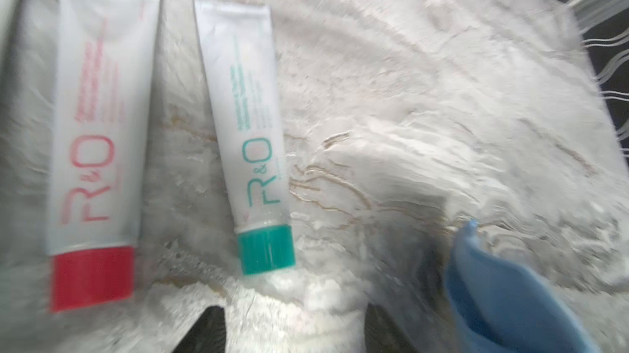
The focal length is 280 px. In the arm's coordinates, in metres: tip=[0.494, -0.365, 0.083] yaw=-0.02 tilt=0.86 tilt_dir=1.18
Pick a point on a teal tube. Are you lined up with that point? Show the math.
Teal tube: pixel (244, 123)
Going straight down, the gripper lands at: (254, 305)
Gap right in the picture ~ -0.015 m
Gap up in the picture ~ 0.088 m
Picture right, in the arm's axes = (cos(yaw), sin(yaw)) = (cos(-0.02), sin(-0.02)) = (1.000, -0.020)
Picture up, in the arm's axes = (-sin(yaw), cos(yaw)) = (0.020, 1.000)
Move = gap right * picture right + gap up * picture up = -0.015 * (1.000, -0.020) + 0.088 * (0.020, 1.000) = (-0.013, 0.088) m
Target = tip + move = (0.494, -0.365) + (-0.013, 0.088) = (0.481, -0.277) m
Length of the move = sqrt((-0.013)**2 + 0.088**2) = 0.089 m
Lined up (within 0.02 m)? 0.089 >= 0.02, so no
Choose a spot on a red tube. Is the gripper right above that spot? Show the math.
Red tube: pixel (98, 136)
Going straight down, the gripper lands at: (254, 305)
Gap right in the picture ~ -0.078 m
Gap up in the picture ~ 0.069 m
Picture right, in the arm's axes = (cos(yaw), sin(yaw)) = (cos(-0.02), sin(-0.02)) = (1.000, -0.020)
Picture up, in the arm's axes = (-sin(yaw), cos(yaw)) = (0.020, 1.000)
Move = gap right * picture right + gap up * picture up = -0.078 * (1.000, -0.020) + 0.069 * (0.020, 1.000) = (-0.077, 0.071) m
Target = tip + move = (0.494, -0.365) + (-0.077, 0.071) = (0.417, -0.294) m
Length of the move = sqrt((-0.077)**2 + 0.071**2) = 0.105 m
Lined up (within 0.02 m)? 0.105 >= 0.02, so no
